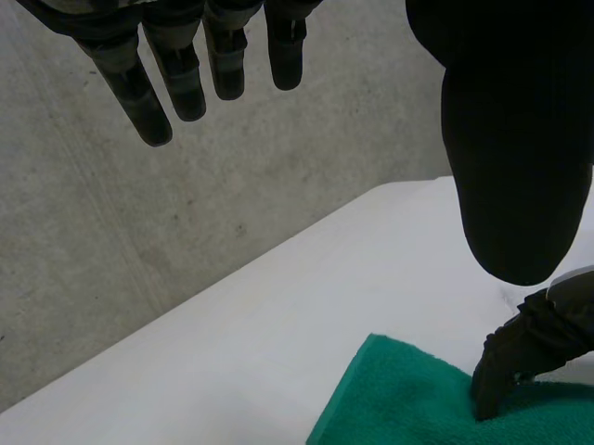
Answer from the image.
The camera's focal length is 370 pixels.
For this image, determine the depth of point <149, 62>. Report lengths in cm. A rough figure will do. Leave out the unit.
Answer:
64
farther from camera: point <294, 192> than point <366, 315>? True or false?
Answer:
True
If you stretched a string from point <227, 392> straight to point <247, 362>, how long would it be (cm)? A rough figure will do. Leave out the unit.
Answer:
5
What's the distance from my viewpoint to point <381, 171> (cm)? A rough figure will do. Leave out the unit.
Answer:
102
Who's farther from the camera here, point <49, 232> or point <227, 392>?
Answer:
point <49, 232>
